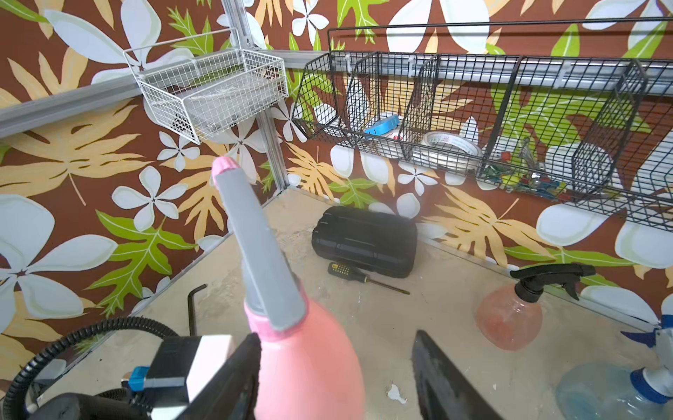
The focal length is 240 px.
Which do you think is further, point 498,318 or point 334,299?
point 334,299

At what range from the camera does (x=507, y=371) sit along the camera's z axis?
16.04 inches

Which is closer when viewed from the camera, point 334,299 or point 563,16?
point 563,16

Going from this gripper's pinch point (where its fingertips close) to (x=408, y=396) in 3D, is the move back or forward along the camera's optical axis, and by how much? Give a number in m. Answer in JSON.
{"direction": "forward", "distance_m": 0.301}

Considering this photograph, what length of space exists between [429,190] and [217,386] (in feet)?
1.899

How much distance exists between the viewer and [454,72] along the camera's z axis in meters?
0.379

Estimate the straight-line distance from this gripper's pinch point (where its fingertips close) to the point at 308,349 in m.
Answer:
0.046

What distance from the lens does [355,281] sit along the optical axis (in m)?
0.559

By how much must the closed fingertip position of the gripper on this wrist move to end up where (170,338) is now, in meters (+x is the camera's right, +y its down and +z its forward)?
(-0.113, 0.032, 0.066)

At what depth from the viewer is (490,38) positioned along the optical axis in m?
0.355

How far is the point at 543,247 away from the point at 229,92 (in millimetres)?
714

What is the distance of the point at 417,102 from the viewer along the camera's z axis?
0.461 m

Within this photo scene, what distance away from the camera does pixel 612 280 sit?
1.484 feet

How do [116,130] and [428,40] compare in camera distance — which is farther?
[116,130]

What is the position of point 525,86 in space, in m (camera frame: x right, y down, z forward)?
(0.294, -0.176, 0.362)

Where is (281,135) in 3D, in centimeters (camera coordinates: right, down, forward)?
(-17.7, -22.8, 77.8)

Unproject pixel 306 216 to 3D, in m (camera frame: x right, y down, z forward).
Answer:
(-0.087, 0.021, 0.737)

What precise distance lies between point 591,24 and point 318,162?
59.1cm

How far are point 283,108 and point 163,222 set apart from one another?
433mm

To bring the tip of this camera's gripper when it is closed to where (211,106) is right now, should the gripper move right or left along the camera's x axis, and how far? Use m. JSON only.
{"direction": "left", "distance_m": 0.234}

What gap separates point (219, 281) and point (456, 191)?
607 mm

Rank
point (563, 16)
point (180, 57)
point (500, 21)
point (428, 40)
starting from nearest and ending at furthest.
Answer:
1. point (563, 16)
2. point (500, 21)
3. point (428, 40)
4. point (180, 57)

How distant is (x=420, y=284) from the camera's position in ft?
1.762

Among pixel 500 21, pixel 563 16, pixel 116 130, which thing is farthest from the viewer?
pixel 116 130

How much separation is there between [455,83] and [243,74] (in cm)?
51.5

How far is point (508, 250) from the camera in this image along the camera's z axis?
54.3 centimetres

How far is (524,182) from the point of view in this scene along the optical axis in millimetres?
307
